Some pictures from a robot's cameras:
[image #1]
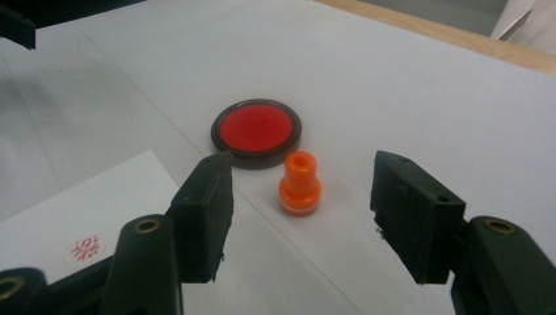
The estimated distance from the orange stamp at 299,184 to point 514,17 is 194 cm.
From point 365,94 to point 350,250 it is 16 cm.
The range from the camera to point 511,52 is 34 cm.
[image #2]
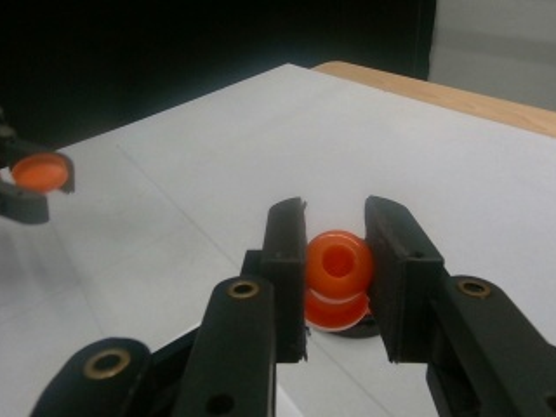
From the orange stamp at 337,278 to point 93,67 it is 54 cm.
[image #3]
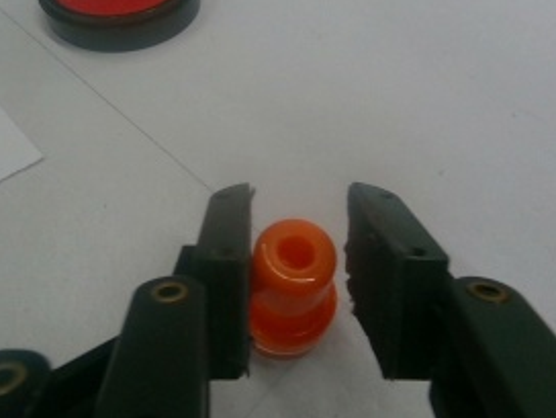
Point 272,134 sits 16 cm from the camera.
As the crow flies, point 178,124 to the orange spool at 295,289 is 10 cm.
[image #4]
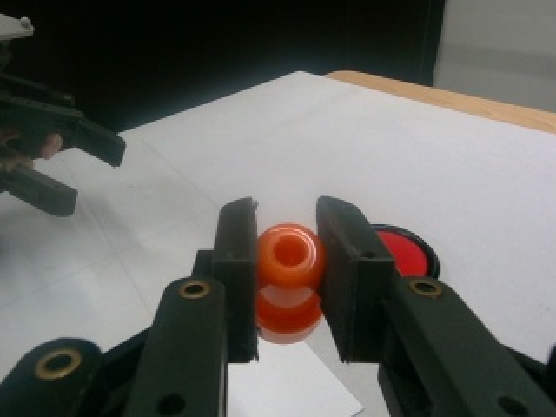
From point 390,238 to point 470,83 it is 157 cm.
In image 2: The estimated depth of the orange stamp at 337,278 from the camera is 9 cm.
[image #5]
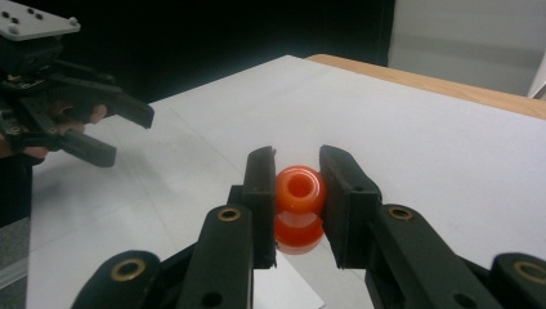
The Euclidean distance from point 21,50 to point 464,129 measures 43 cm.
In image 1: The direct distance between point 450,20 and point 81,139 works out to 160 cm.
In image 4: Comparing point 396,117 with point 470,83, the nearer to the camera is point 396,117.
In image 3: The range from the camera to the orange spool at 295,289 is 9 cm.
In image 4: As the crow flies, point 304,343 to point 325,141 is 25 cm.
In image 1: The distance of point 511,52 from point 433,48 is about 12 cm.
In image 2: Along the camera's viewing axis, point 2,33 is 45 cm out.
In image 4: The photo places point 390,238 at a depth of 26 cm.
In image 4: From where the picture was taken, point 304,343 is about 21 cm away.
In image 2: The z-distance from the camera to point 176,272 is 27 cm.
